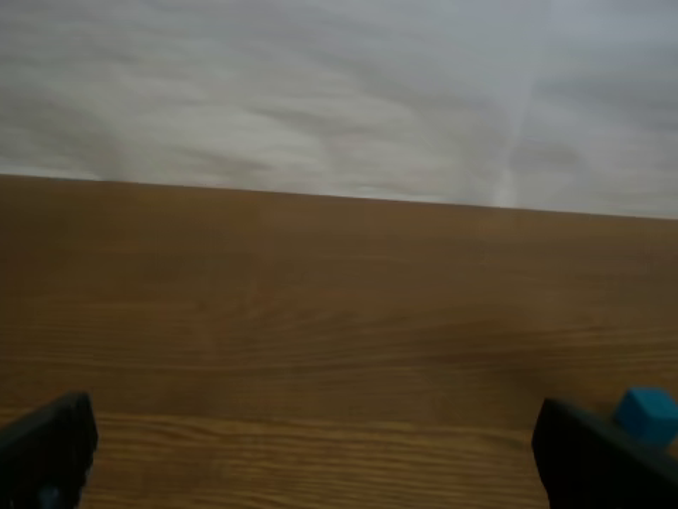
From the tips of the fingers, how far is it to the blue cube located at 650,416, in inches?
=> It measures 12.2 inches.
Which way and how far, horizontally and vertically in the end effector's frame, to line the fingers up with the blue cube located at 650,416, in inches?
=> Go 8.4 inches right and 6.0 inches down.
